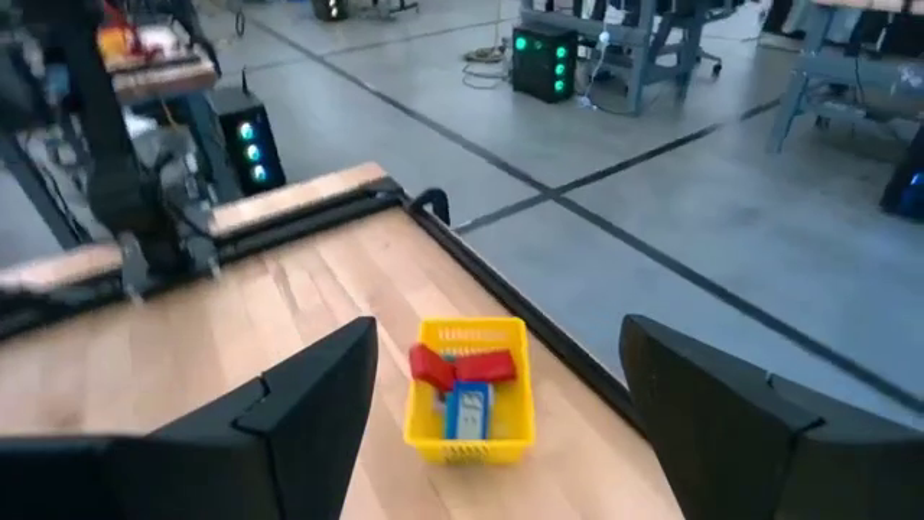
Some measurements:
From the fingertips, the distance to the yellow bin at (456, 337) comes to 42 centimeters.
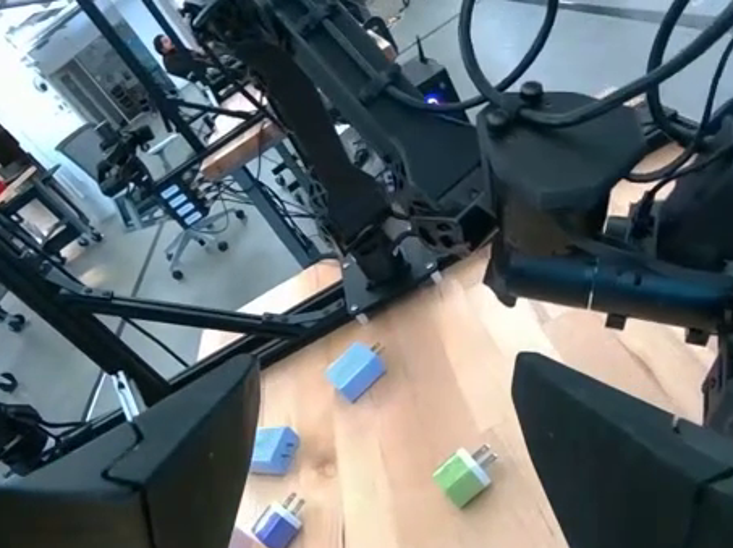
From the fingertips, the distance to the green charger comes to 33 centimeters.
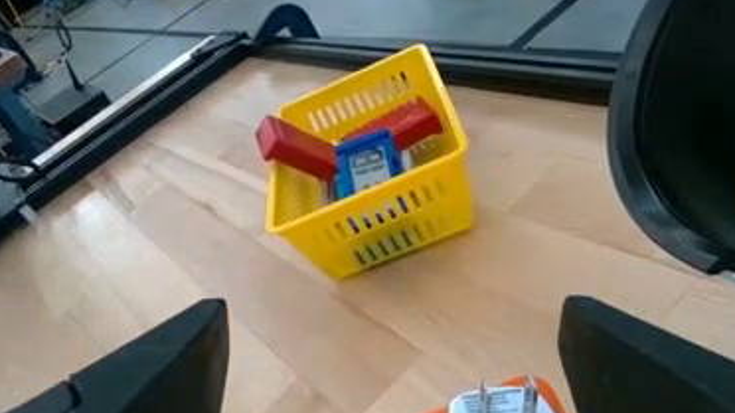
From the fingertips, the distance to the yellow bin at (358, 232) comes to 23 centimeters.
